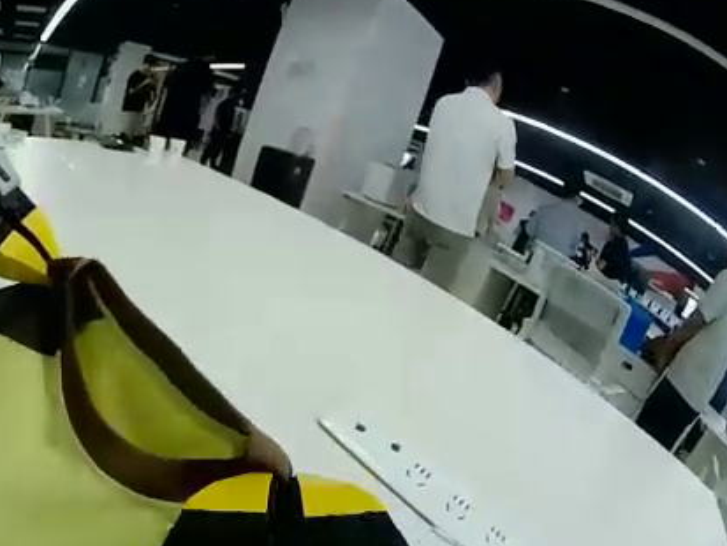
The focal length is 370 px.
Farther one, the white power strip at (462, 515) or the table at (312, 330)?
the table

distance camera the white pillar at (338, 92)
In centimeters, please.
253.1 centimeters

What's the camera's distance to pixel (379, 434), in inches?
11.2 inches

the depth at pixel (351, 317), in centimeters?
48.3 centimeters

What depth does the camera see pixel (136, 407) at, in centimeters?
14.4 centimeters

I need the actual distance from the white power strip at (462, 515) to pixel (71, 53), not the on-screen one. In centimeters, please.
654.6 centimeters

